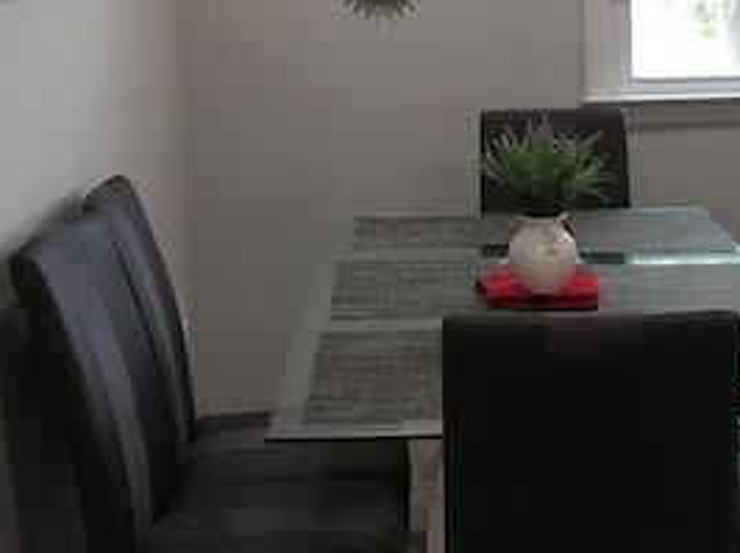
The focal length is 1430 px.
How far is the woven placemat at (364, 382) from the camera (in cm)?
242.2
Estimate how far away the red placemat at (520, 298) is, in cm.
271.5
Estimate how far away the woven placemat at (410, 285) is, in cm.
295.8
